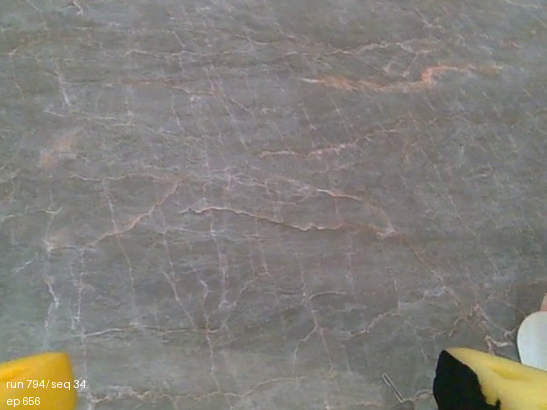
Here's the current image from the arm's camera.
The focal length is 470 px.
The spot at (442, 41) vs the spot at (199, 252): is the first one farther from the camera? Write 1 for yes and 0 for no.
1

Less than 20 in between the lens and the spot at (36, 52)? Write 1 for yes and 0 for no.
1

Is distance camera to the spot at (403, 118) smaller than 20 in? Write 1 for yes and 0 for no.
1

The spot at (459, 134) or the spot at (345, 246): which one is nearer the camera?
the spot at (345, 246)

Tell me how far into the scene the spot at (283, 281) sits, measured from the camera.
7.8 in

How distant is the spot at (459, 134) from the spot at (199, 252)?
7.5 in

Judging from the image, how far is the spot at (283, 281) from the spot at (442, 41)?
9.9 in

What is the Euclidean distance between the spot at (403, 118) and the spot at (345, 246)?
4.3 in

